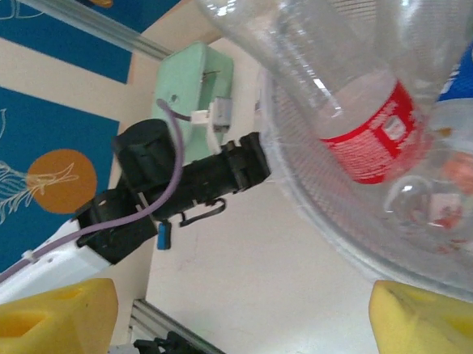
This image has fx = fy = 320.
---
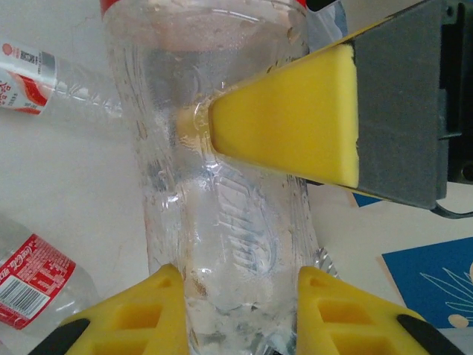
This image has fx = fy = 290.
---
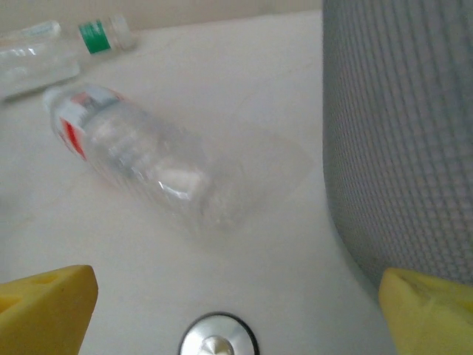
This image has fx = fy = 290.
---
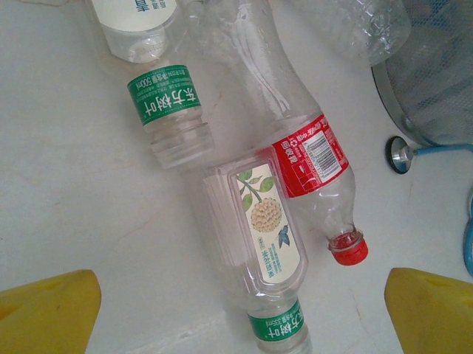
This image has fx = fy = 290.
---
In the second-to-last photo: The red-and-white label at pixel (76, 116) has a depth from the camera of 8.6 inches.
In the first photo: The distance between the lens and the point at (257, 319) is 21.6 inches.
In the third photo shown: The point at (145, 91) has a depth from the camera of 13.0 inches.
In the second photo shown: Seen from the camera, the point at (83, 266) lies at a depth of 12.2 inches.
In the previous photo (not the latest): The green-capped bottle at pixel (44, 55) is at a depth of 13.9 inches.
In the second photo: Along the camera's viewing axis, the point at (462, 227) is 22.9 inches out.
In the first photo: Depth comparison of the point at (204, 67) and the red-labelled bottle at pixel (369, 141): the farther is the point at (204, 67).
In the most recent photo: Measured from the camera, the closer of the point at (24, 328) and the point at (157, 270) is the point at (24, 328).
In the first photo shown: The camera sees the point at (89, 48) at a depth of 32.8 inches.
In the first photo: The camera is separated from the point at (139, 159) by 13.7 inches.
